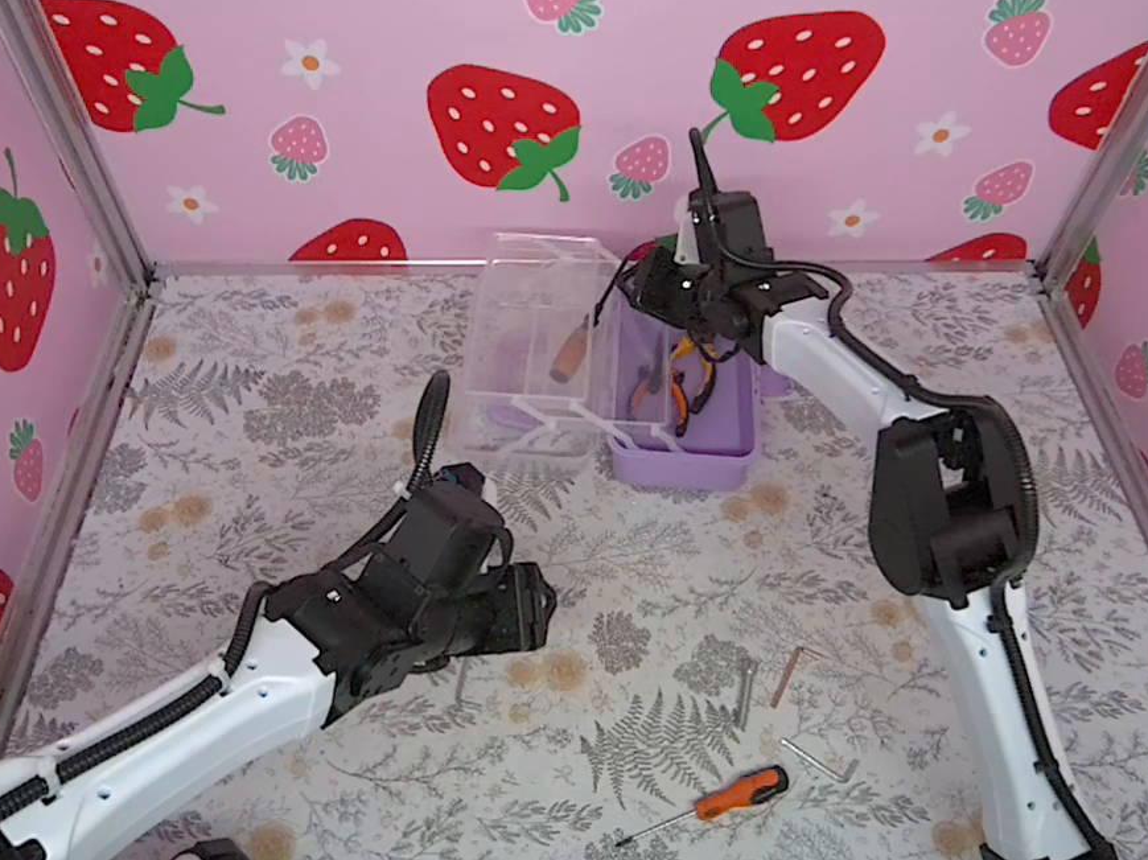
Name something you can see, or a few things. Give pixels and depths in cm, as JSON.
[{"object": "red hex key", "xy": [780, 691], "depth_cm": 89.4}, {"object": "silver hex key", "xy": [798, 751], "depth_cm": 85.7}, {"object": "small orange handled screwdriver", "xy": [774, 780], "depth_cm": 82.5}]
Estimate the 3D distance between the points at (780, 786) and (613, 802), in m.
0.143
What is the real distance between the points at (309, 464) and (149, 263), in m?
0.414
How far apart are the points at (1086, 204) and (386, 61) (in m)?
0.857
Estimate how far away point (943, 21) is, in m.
1.024
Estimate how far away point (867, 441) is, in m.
0.717
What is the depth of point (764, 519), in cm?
101.4
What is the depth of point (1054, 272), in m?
1.261
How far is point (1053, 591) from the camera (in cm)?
96.0
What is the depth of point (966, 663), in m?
0.669
